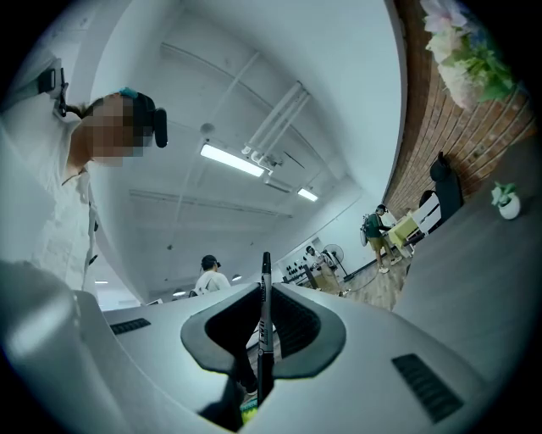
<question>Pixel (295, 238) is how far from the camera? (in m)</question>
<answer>5.500 m</answer>
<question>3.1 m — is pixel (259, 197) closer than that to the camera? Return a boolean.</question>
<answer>false</answer>
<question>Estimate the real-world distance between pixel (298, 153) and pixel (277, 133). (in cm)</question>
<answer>110.3 cm</answer>
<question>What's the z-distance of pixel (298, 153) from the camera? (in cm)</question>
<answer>274.4 cm</answer>
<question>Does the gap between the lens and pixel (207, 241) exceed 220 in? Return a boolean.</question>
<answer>false</answer>
